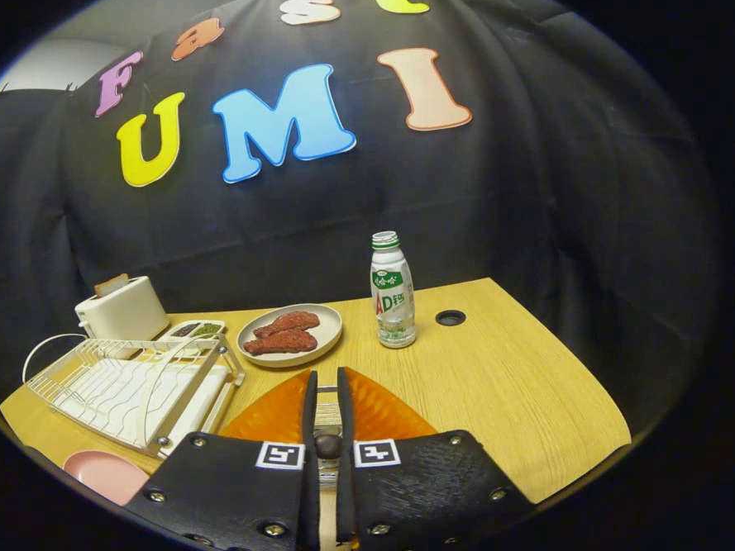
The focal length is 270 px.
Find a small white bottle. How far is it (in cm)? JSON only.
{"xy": [393, 290], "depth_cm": 35.9}
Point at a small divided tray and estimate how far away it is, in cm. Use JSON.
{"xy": [196, 330], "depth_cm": 54.9}
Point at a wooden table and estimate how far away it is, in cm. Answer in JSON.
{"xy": [504, 387], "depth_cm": 24.2}
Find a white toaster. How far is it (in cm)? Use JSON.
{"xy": [124, 311], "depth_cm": 47.8}
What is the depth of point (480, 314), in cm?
43.3
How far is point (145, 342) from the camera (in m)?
0.373
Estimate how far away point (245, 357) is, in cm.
41.1
